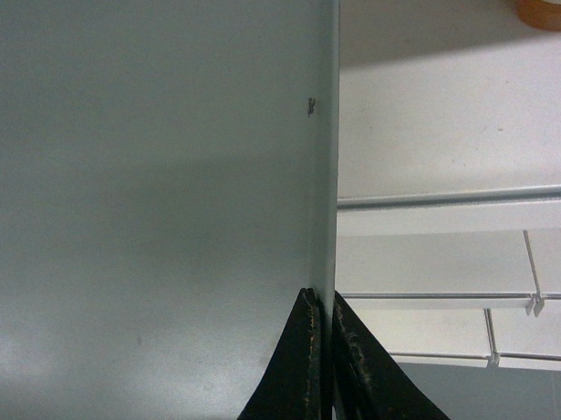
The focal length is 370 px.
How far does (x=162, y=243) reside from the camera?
0.124 metres

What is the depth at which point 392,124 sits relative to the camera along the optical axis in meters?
0.287

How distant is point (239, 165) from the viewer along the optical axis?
0.391 feet

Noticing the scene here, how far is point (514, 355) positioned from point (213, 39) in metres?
0.742

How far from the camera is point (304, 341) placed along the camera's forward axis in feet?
0.248

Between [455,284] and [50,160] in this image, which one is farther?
[455,284]

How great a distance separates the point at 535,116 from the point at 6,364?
0.330 m

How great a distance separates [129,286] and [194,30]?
9.9 cm

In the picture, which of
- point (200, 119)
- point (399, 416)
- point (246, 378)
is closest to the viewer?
point (399, 416)

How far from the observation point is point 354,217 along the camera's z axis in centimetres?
27.0

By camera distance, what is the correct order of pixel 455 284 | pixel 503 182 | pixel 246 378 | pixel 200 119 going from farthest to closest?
pixel 455 284
pixel 503 182
pixel 200 119
pixel 246 378

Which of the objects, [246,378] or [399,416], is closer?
[399,416]

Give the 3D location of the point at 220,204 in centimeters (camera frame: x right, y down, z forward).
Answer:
(-2.0, -0.2, 11.9)

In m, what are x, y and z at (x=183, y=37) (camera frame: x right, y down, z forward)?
(-0.037, -0.066, 0.140)

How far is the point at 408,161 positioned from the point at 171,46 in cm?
18.8

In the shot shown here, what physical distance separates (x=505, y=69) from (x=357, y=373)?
30.1cm

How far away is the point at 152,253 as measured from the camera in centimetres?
12.4

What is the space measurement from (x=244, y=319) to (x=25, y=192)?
4.04 inches

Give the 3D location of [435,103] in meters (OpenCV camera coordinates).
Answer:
(0.121, -0.084, 0.285)

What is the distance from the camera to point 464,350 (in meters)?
0.688

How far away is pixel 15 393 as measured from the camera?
0.413ft

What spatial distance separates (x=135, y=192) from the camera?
5.15 inches
